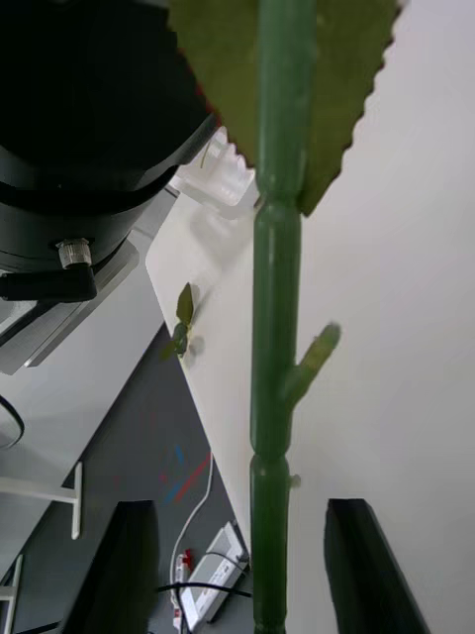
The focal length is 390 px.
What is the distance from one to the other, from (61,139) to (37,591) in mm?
3456

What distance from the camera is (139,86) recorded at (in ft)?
0.258

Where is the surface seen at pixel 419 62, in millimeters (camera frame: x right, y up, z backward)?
(188, 257, -386)

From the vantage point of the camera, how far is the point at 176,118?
0.091m

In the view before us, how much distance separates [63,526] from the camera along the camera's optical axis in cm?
271.3

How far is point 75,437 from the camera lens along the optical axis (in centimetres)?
285.0

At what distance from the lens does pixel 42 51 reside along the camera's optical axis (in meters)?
0.066

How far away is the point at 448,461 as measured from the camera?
222 millimetres

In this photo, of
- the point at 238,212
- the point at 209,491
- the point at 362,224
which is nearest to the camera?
the point at 362,224

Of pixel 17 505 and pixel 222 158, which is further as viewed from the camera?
pixel 17 505

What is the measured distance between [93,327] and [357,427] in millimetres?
2457

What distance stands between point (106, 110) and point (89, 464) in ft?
10.167

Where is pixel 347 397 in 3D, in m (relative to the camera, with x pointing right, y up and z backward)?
(0.088, -0.061, -0.297)

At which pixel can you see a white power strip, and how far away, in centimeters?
(213,575), 129.4 centimeters

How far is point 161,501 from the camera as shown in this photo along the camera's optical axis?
1845 mm

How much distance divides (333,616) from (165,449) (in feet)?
6.212

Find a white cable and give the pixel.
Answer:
(203,502)

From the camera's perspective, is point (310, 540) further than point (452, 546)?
Yes

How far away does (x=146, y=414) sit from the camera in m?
2.360
